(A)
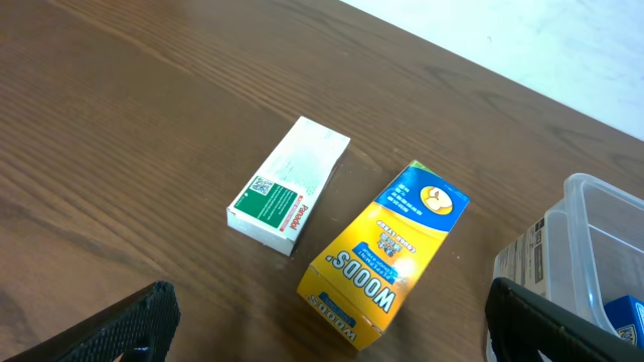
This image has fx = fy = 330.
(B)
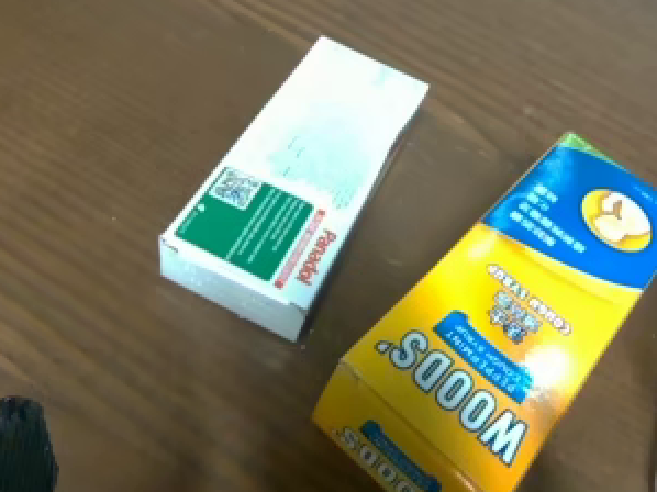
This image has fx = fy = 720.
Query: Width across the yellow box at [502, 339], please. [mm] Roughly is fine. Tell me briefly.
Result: Just about 54 millimetres.
